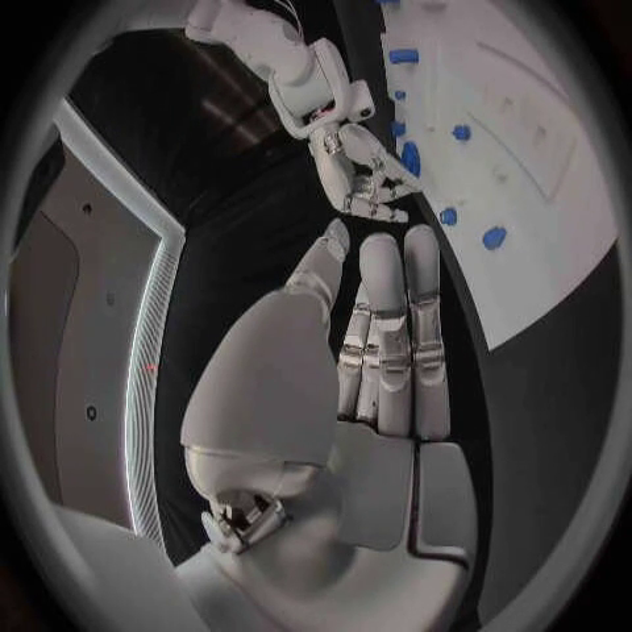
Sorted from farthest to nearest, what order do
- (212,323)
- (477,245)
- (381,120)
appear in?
1. (212,323)
2. (381,120)
3. (477,245)

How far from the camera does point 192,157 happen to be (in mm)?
938

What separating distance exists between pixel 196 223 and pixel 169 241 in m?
0.310

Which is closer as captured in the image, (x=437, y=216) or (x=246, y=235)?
(x=437, y=216)

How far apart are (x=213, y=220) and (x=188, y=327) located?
74.2 cm

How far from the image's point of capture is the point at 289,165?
1.090 m

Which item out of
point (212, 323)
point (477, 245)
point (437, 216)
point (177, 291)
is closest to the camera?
point (477, 245)

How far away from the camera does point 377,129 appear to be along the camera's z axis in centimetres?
38.2

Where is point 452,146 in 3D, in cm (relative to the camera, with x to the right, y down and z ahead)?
(16.0, -16.6, 14.5)

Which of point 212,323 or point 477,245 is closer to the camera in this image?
point 477,245

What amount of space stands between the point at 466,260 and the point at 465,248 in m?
0.013

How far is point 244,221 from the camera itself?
107.2 cm

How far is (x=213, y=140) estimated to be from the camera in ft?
2.953

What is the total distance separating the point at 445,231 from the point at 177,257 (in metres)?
1.838

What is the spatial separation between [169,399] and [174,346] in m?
0.300

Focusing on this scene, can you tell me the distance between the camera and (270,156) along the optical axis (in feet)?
3.616

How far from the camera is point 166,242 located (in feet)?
3.785

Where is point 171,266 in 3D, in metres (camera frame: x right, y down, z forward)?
(-1.297, -0.346, 1.208)

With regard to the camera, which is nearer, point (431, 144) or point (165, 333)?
point (431, 144)

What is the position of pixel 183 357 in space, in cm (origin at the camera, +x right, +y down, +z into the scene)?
(-88.8, 21.4, 94.1)

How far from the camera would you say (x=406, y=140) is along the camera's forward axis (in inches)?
9.90

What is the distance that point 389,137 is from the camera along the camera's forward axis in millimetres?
328

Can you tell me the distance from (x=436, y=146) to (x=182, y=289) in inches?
62.66
